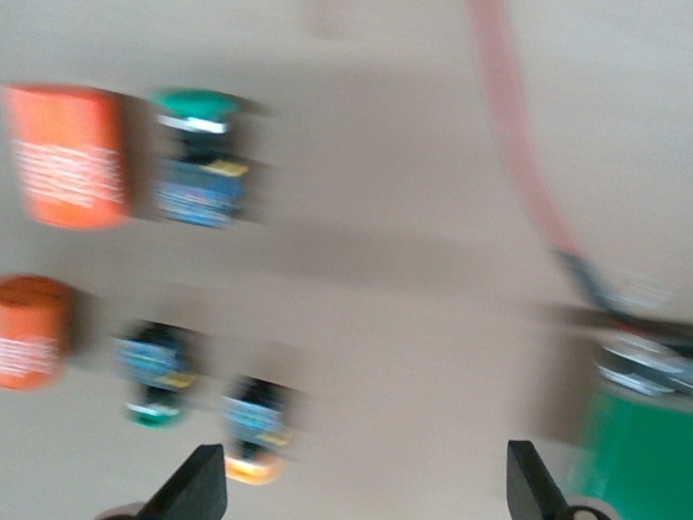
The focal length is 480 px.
**Question:** Compute the x-y correction (tool frame, no approach) needed to point the gripper at the orange cylinder at pixel [64, 125].
**Answer:** 0.185 m to the left; 0.138 m up

